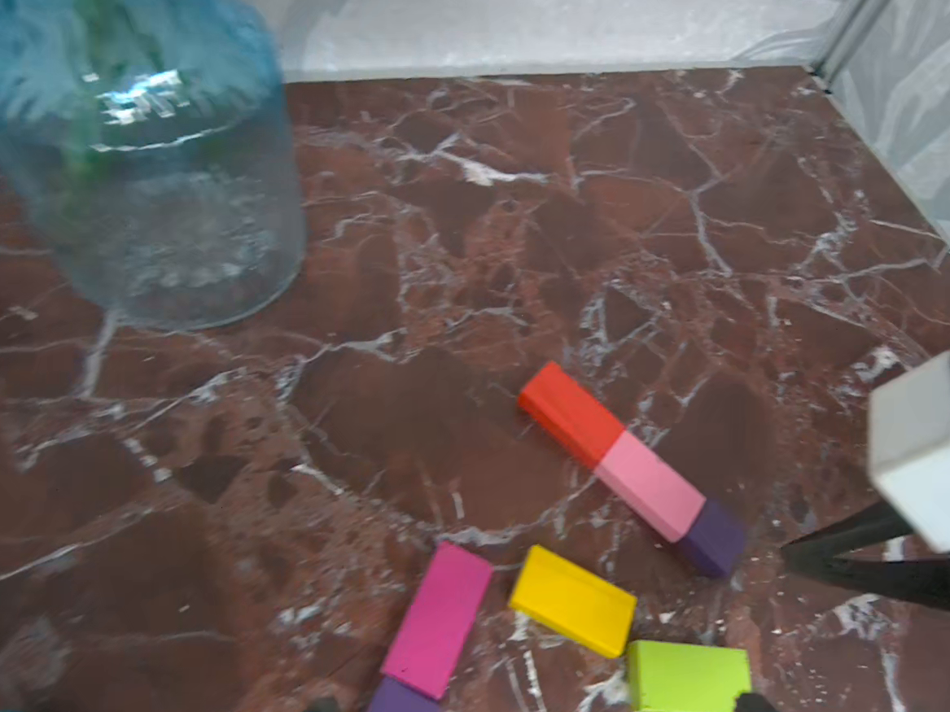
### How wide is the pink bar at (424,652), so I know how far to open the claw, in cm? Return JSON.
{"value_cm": 2.8}

